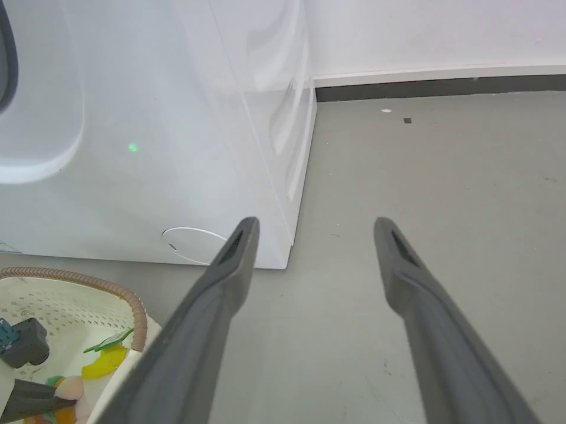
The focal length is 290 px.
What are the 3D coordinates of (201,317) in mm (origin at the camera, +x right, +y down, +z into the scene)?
(-19, 25, 71)

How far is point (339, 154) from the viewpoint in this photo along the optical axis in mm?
632

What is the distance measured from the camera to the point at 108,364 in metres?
0.37

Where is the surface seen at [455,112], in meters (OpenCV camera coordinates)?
(0.402, -0.233, 0.638)

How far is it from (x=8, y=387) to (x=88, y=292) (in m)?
0.12

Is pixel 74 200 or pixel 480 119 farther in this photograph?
pixel 480 119

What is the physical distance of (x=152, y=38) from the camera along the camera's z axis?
195 millimetres

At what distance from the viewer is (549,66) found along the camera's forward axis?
567 mm

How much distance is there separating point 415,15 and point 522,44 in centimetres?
24.2

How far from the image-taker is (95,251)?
1.688 feet

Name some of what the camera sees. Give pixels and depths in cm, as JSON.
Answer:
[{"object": "washing machine", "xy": [140, 118], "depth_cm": 25.3}, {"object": "basket", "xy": [135, 306], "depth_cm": 31.9}]

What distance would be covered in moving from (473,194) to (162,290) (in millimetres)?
574

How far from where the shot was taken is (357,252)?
1.566ft

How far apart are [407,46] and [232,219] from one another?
57.5 cm

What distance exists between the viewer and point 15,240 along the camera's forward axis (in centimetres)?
53.8

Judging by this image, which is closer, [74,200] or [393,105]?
[74,200]

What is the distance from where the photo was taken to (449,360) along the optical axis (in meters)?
0.06

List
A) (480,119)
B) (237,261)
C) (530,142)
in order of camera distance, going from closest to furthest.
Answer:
(237,261)
(530,142)
(480,119)
